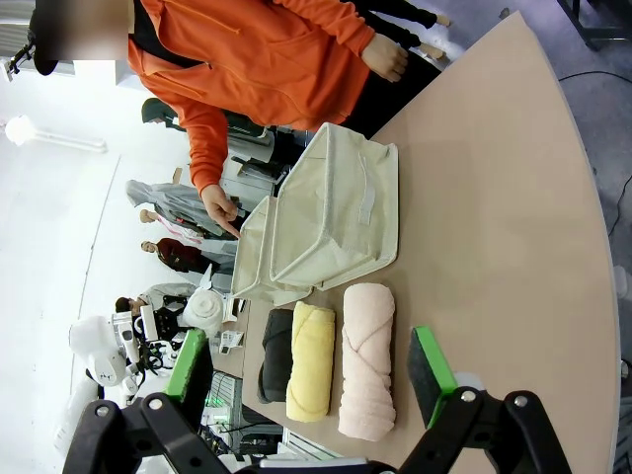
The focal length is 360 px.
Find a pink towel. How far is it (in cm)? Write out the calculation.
Location: (366, 366)
Edge pixels: (341, 361), (390, 363)
Span in pixels = sqrt((390 - 341)**2 + (363 - 361)**2) = 49 px
True span ~ 6.8 cm
Distance = focal length * true span / span in pixels = 360 * 6.8 / 49 = 50.0 cm
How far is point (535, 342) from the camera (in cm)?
28.9
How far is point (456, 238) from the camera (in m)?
0.426
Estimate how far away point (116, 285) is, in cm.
468.1
